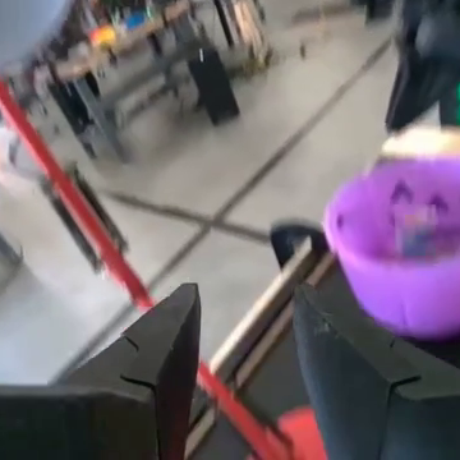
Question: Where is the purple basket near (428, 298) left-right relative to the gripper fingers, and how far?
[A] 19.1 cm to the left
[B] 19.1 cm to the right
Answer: B

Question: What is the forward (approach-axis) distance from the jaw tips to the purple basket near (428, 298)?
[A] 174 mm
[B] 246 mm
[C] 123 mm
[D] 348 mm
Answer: B

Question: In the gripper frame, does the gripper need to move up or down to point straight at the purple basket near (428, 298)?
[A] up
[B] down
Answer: B

